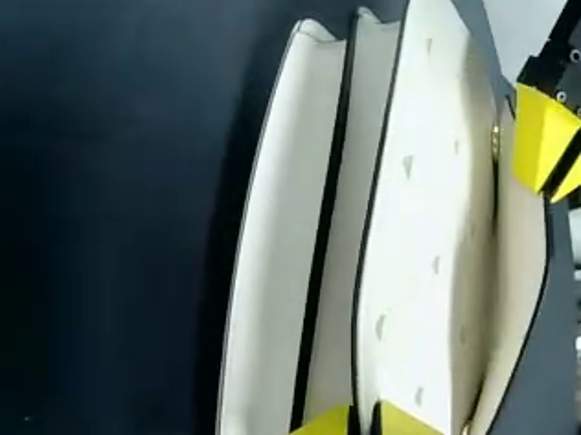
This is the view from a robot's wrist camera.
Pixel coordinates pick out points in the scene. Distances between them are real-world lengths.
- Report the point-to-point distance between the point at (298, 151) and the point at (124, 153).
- 6 cm
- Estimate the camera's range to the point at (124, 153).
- 13 cm
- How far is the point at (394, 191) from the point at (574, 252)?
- 255 cm
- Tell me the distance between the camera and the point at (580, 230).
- 195 cm
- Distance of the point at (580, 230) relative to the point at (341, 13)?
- 248 cm
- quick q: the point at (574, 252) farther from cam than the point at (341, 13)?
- yes
